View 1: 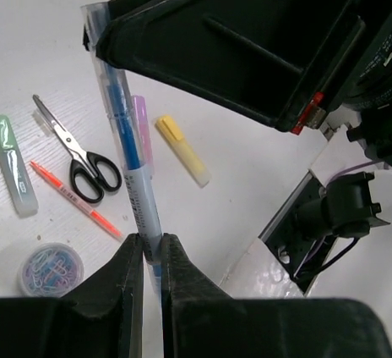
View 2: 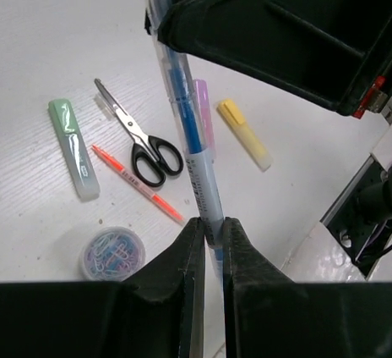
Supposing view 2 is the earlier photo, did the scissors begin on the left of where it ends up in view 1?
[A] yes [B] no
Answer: B
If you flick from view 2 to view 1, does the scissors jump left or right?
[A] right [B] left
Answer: B
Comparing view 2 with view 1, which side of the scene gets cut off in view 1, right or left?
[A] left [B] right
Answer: A
